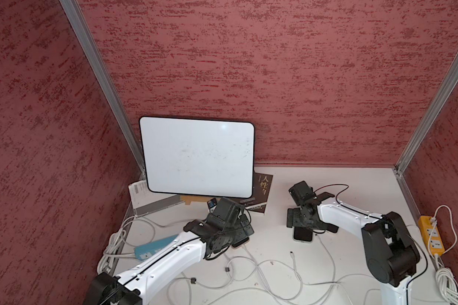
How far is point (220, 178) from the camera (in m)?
1.021
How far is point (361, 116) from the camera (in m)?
1.070
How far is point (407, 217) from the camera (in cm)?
107.9
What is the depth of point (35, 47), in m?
0.666
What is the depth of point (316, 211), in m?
0.739
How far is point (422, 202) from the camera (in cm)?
112.7
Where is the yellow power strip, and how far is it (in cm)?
(431, 234), 95.7 cm
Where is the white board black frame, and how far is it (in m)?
(182, 156), 1.007 m
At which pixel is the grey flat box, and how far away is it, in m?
(145, 203), 1.091 m
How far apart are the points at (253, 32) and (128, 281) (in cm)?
77.2
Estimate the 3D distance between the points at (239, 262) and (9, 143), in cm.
68.7
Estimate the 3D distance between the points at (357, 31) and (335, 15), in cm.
9.1
